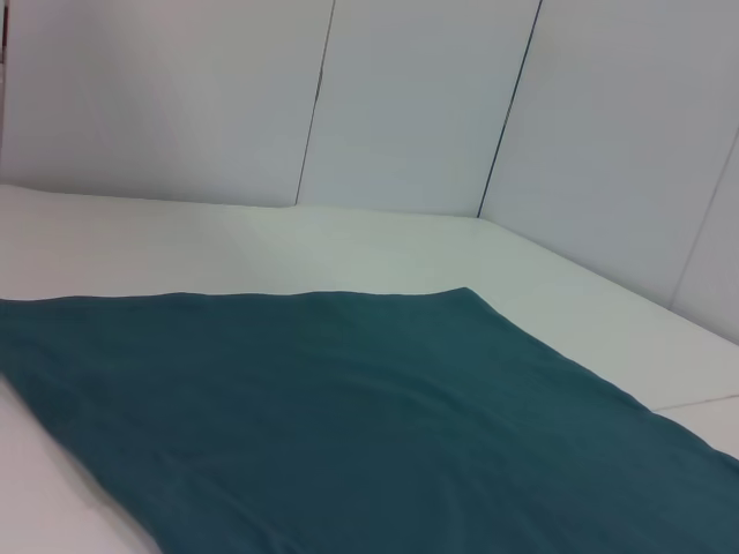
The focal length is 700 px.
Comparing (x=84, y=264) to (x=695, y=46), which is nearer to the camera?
(x=84, y=264)

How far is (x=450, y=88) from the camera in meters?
1.10

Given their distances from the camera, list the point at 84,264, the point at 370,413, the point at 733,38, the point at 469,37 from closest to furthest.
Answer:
1. the point at 370,413
2. the point at 84,264
3. the point at 733,38
4. the point at 469,37

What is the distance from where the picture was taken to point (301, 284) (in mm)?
750

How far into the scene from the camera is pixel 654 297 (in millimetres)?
1001

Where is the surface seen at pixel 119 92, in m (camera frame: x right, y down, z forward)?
(-0.293, -0.228, 0.858)

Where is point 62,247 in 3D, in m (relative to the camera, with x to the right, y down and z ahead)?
(-0.294, -0.033, 0.699)

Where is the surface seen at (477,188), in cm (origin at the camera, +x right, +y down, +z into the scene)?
(20.2, -16.2, 122.9)

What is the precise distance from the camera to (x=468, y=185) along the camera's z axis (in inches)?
47.76

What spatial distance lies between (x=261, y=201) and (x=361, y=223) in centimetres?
15.0

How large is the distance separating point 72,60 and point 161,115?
118mm

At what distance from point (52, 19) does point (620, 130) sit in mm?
767

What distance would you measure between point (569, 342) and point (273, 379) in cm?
37.4

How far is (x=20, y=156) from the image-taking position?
83.4cm

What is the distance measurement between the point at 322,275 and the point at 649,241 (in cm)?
50.4

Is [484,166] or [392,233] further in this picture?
[484,166]

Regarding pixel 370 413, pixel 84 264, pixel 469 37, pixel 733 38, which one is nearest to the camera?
pixel 370 413

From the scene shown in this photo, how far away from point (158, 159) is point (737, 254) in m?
0.75

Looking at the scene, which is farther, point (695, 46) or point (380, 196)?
point (380, 196)

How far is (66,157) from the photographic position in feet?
2.82

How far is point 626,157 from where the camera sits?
1.03 meters

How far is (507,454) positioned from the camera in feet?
1.69

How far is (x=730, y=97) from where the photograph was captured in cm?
91.2
